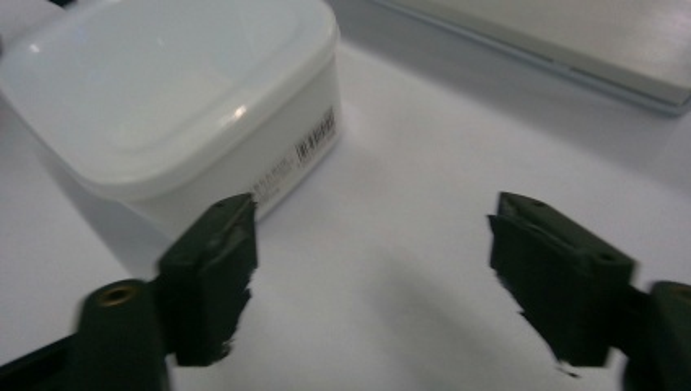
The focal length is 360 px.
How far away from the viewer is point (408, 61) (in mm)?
221

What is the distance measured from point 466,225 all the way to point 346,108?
0.096 meters

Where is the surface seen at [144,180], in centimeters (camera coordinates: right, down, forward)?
(-6.6, -0.5, 11.6)

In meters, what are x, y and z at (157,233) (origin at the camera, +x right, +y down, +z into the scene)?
(-0.093, 0.019, 0.175)

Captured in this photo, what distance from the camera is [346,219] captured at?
0.551 feet

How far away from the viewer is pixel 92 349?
0.167ft

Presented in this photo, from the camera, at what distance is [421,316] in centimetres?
14.1

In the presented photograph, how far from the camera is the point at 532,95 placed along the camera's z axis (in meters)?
0.196

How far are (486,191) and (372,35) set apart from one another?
0.137 metres

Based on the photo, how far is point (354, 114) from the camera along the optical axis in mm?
202

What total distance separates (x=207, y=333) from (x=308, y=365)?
3.21 inches

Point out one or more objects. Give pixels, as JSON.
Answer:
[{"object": "container", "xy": [178, 98]}]

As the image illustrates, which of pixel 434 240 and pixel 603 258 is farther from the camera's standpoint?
pixel 434 240

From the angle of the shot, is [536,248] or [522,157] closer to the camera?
[536,248]

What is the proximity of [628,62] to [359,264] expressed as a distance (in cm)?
17.0

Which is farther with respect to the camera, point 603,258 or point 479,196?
point 479,196

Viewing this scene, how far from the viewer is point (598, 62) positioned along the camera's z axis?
182mm

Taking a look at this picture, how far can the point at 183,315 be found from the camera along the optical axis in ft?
0.214
